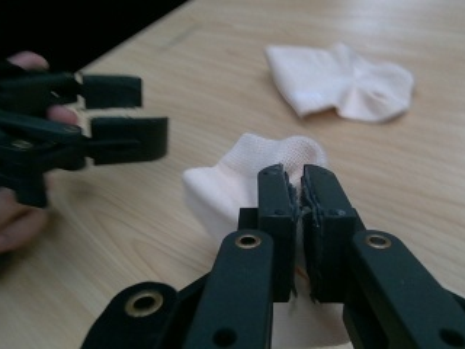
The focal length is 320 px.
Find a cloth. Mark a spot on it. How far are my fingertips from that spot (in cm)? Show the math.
Where the fingertips would meet: pixel (293, 192), depth ≈ 11.2 cm
Cloth: pixel (326, 79), depth ≈ 27.2 cm
Ahead = object depth - fingertip depth = 27.2 - 11.2 = 16.0 cm
Right of the fingertips ≈ 4.1 cm
Down from the fingertips ≈ -8.8 cm
Straight-line distance = √(ahead² + right² + down²) = √(16.0² + 4.1² + (-8.8)²) = 18.7 cm
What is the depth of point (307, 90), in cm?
26.3
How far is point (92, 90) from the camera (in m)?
0.216
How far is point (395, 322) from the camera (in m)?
0.051
